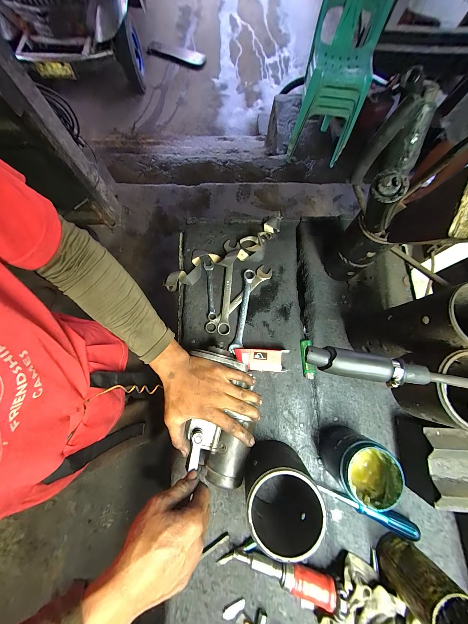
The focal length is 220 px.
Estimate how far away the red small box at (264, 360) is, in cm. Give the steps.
Edges: (233, 350), (288, 352)
Physical size across the line of sight ≈ 11.2 cm
Size in pixels = sqrt((288 - 233)^2 + (352 - 350)^2) = 55 px
Distance = focal length * physical size / size in pixels = 220 * 11.2 / 55 = 44.8 cm
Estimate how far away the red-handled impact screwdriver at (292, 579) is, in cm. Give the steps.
Edges: (233, 555), (338, 598)
Physical size across the line of sight ≈ 18.9 cm
Size in pixels = sqrt((338 - 233)^2 + (598 - 555)^2) = 113 px
Distance = focal length * physical size / size in pixels = 220 * 18.9 / 113 = 36.8 cm
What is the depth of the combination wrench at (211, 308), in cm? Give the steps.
Edges: (208, 256), (211, 322)
Physical size across the line of sight ≈ 14.9 cm
Size in pixels = sqrt((211 - 208)^2 + (322 - 256)^2) = 66 px
Distance = focal length * physical size / size in pixels = 220 * 14.9 / 66 = 49.7 cm
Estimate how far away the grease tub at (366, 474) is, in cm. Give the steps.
Edges: (319, 436), (401, 496)
Physical size across the line of sight ≈ 17.4 cm
Size in pixels = sqrt((401 - 319)^2 + (496 - 436)^2) = 102 px
Distance = focal length * physical size / size in pixels = 220 * 17.4 / 102 = 37.5 cm
